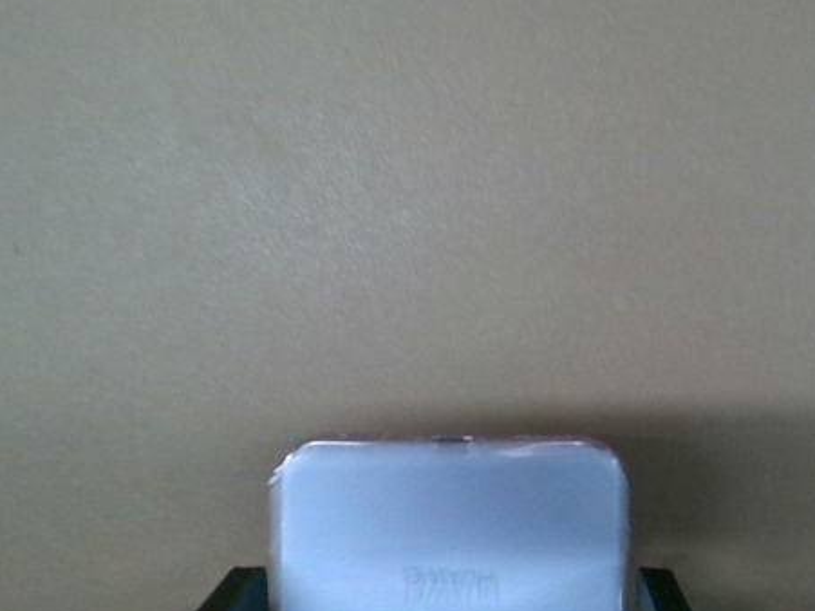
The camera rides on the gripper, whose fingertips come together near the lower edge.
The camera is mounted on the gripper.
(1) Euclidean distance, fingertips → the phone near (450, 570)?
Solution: Close to 4.0 cm.
